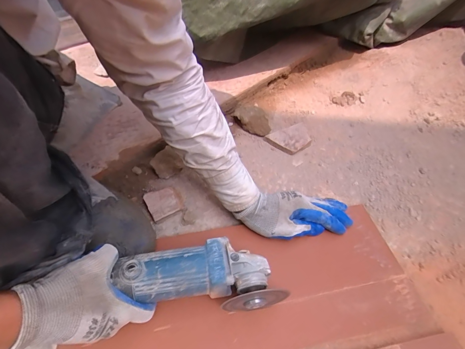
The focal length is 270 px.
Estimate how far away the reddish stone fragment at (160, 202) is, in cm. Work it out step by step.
Endpoints: (148, 209), (177, 194)
True size ≈ 5.9 cm
Size in the image = √((177 − 148)² + (209 − 194)²) = 33 px
Depth = focal length × true size ÷ size in the image = 270 × 5.9 ÷ 33 = 48.3 cm
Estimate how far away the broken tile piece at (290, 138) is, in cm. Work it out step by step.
Endpoints: (270, 143), (306, 127)
True size ≈ 9.0 cm
Size in the image = √((306 − 270)² + (143 − 127)²) = 39 px
Depth = focal length × true size ÷ size in the image = 270 × 9.0 ÷ 39 = 62.3 cm
